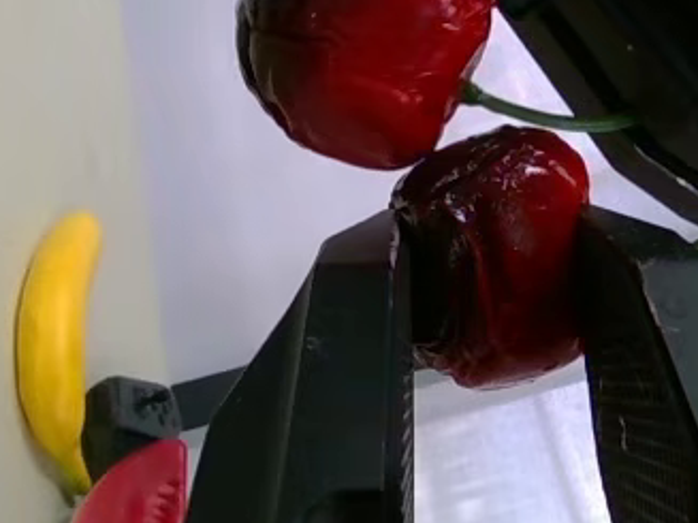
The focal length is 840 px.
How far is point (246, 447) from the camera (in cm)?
6.2
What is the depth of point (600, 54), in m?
0.105
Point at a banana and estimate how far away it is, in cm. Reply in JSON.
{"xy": [54, 334], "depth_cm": 43.6}
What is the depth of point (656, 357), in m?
0.068
